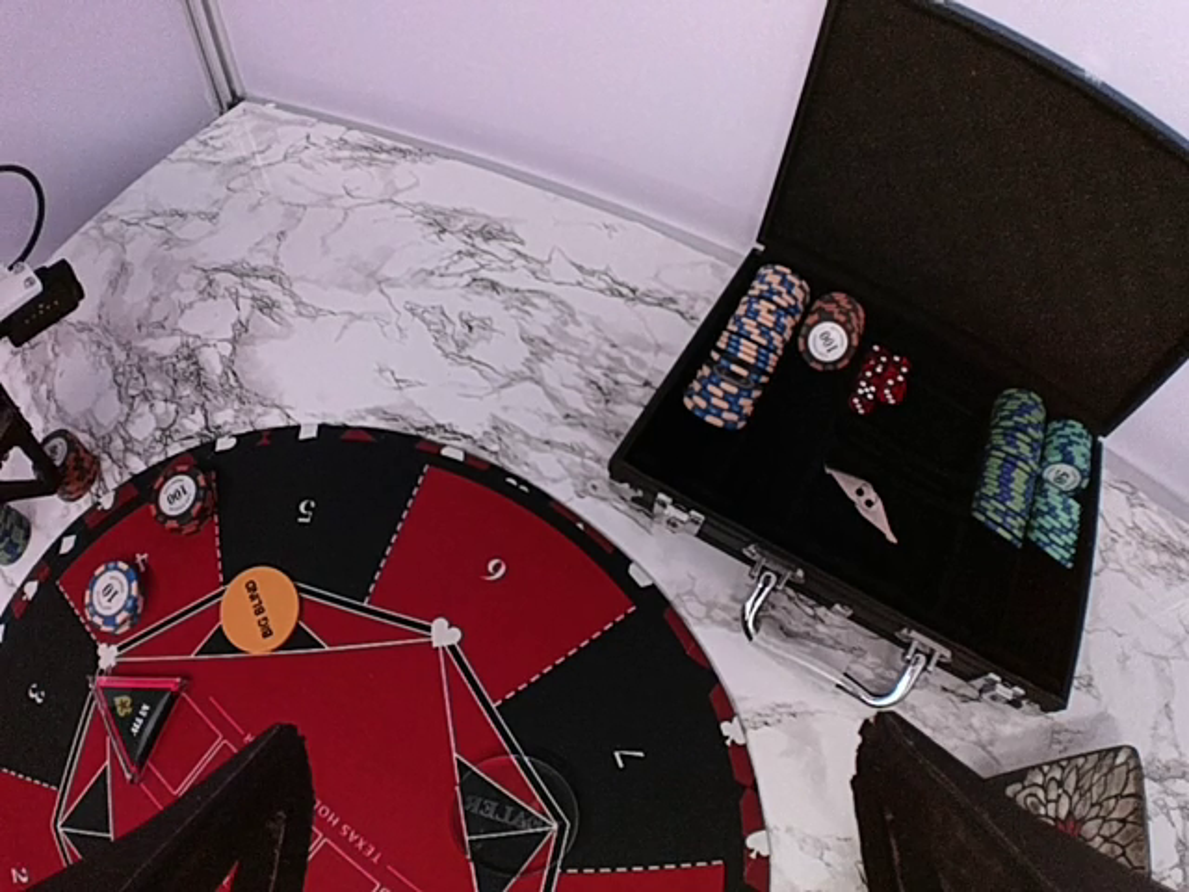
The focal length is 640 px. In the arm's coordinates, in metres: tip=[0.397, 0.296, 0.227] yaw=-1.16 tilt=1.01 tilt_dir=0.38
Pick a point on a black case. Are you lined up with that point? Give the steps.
Black case: at (968, 186)
Going straight down, the gripper lands at: (564, 790)
Offset right in the picture: about 0.235 m
Offset up in the picture: about 0.282 m
Picture right, in the arm's axes = (cos(yaw), sin(yaw)) = (cos(-1.16), sin(-1.16)) = (0.399, -0.917)
Picture up, in the arm's axes = (-sin(yaw), cos(yaw)) = (0.917, 0.399)
Move = offset right * picture right + offset up * picture up = 0.235 * (0.399, -0.917) + 0.282 * (0.917, 0.399) = (0.352, -0.103) m
Target = tip + move = (0.397, 0.296) + (0.352, -0.103) = (0.749, 0.193) m
Length of the move = sqrt(0.352^2 + (-0.103)^2) = 0.367 m
Lined up (within 0.02 m)? 0.367 >= 0.02, so no
